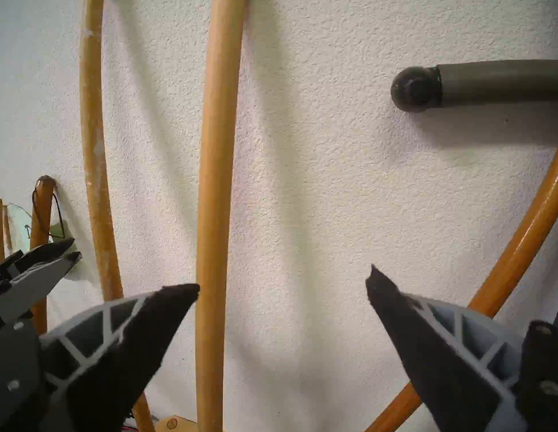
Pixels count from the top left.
A string stretched from the spot at (47,2) to the spot at (446,50) would measure twenty-one inches.
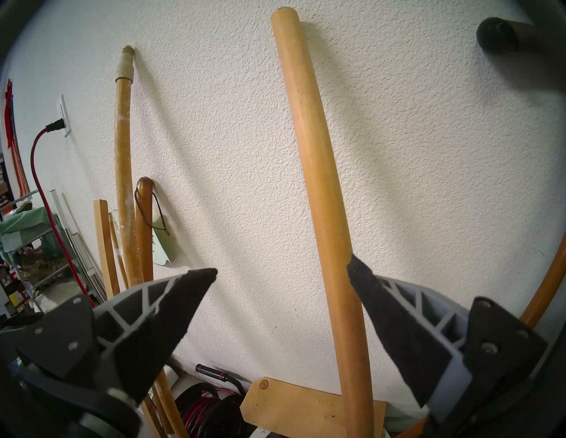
A string stretched from the spot at (462,294) to the spot at (340,133) would measure eleven inches.
